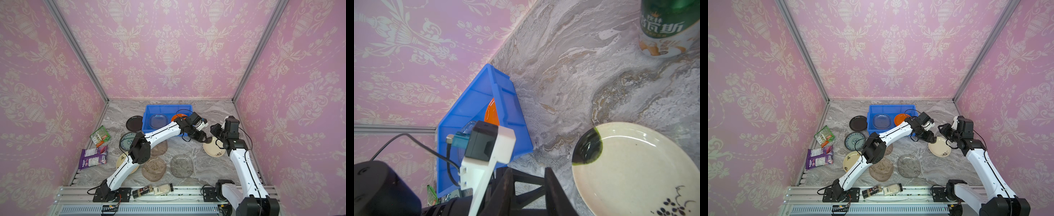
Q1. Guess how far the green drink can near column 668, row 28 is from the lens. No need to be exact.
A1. around 0.13 m

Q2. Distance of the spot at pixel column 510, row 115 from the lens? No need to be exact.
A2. around 0.29 m

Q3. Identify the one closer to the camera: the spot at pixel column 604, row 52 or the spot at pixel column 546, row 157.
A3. the spot at pixel column 604, row 52

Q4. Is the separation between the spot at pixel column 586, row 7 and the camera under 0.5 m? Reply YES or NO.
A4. YES

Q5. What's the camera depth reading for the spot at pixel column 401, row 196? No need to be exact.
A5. around 0.10 m

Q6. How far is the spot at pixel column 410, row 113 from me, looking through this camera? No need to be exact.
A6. around 0.66 m

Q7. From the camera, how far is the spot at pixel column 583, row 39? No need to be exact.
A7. around 0.27 m

